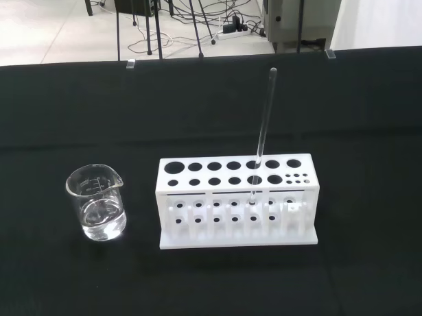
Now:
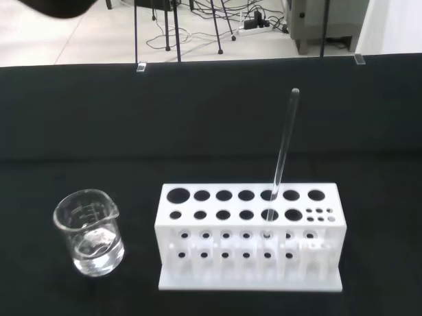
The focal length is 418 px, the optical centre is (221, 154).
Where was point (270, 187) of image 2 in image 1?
[253, 158]
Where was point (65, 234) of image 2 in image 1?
[76, 202]
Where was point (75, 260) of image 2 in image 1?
[84, 227]
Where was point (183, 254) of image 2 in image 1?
[180, 220]
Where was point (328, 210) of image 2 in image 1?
[304, 175]
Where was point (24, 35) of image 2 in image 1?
[6, 42]
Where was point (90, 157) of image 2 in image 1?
[89, 143]
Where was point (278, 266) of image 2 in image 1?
[263, 223]
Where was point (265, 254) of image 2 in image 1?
[252, 217]
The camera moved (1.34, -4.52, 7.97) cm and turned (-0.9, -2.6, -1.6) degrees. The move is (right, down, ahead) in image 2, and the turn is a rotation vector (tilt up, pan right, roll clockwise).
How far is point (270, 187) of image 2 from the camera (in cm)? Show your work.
Same point in image 1: (253, 158)
Lens distortion: small
With the camera's turn undone = (253, 158) rotated by (0.9, 2.6, 1.6) degrees = (272, 153)
Parallax in y = 153 − 187 = -34 px
Pixels from centre = 153 − 154 = -1 px
Depth = (focal length × move down − pixels from centre × move ahead) / parallax = (418 × (-4.52) − (-1) × 7.97) / (-34) = (-1889.36 − (-7.97)) / (-34) = -1881.39 / (-34) = 55.3 cm
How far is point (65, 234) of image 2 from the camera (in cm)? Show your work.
Same point in image 1: (76, 202)
Lens distortion: small
With the camera's turn undone = (76, 202) rotated by (0.9, 2.6, 1.6) degrees = (96, 191)
Parallax in y = 191 − 234 = -43 px
Pixels from centre = 191 − 154 = 37 px
Depth = (focal length × move down − pixels from centre × move ahead) / parallax = (418 × (-4.52) − 37 × 7.97) / (-43) = (-1889.36 − 294.89) / (-43) = -2184.25 / (-43) = 50.8 cm
